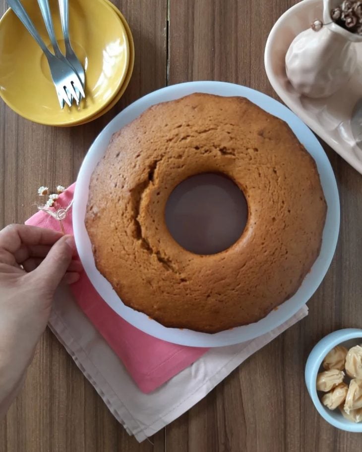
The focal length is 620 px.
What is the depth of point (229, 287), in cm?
57.6
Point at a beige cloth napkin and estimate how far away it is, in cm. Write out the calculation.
Location: (124, 386)
Edges: (67, 351), (219, 380)
Size in the image = sqrt((219 - 67)^2 + (380 - 351)^2) = 155 px
Physical size ≈ 17.0 cm
Depth = focal length * physical size / size in the image = 620 * 17.0 / 155 = 68.0 cm
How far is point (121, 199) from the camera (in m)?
0.584
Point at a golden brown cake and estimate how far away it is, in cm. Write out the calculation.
Location: (187, 156)
Edges: (97, 265), (314, 162)
Size in the image = sqrt((314 - 97)^2 + (265 - 162)^2) = 240 px
Physical size ≈ 22.5 cm
Depth = focal length * physical size / size in the image = 620 * 22.5 / 240 = 58.1 cm
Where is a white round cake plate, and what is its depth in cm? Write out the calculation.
Location: (273, 315)
Edges: (87, 156), (323, 277)
Size in the image = sqrt((323 - 87)^2 + (277 - 156)^2) = 265 px
Physical size ≈ 27.6 cm
Depth = focal length * physical size / size in the image = 620 * 27.6 / 265 = 64.6 cm
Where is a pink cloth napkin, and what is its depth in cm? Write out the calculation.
Location: (117, 330)
Edges: (35, 213), (166, 379)
Size in the image = sqrt((166 - 35)^2 + (379 - 213)^2) = 211 px
Physical size ≈ 23.0 cm
Depth = focal length * physical size / size in the image = 620 * 23.0 / 211 = 67.6 cm
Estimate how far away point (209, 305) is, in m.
0.580
